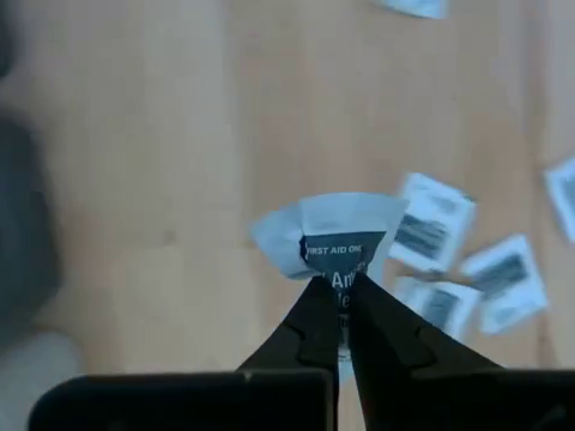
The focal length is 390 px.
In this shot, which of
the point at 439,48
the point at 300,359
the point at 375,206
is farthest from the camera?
the point at 439,48

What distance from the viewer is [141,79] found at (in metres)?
0.233

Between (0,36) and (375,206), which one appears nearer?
(375,206)

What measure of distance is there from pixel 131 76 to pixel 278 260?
0.604ft

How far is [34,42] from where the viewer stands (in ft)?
0.760

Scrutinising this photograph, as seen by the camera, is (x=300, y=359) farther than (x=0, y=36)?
No

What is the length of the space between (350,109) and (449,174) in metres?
0.075

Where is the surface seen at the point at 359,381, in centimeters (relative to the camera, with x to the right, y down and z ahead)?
(1.6, 3.7, 8.5)

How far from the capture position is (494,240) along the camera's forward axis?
0.803ft

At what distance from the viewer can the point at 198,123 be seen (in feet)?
0.774

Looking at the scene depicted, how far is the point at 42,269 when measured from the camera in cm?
24.5

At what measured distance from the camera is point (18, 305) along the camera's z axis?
0.247 m

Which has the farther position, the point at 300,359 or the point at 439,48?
the point at 439,48

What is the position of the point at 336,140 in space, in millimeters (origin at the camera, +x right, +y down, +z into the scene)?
(30, -46, 238)

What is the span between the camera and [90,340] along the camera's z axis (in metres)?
0.251

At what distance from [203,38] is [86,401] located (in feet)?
0.759

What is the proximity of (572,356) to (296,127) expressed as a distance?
0.242m

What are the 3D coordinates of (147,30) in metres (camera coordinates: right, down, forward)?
(-0.082, -0.109, 0.230)

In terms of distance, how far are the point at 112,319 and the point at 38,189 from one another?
0.299 ft

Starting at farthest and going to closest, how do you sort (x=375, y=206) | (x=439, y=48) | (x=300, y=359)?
(x=439, y=48)
(x=375, y=206)
(x=300, y=359)

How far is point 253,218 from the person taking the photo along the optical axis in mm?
243

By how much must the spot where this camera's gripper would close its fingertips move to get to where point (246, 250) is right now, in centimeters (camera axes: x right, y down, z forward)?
(-4.0, 0.2, 13.6)

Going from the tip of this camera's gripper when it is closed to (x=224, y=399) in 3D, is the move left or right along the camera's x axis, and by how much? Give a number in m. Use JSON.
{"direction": "left", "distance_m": 0.020}

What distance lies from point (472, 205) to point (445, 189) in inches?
0.83

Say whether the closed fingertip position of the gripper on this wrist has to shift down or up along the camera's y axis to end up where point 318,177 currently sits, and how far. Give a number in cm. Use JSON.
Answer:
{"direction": "up", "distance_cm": 4.4}

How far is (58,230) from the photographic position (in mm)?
242

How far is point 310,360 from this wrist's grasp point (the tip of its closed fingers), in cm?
5.0
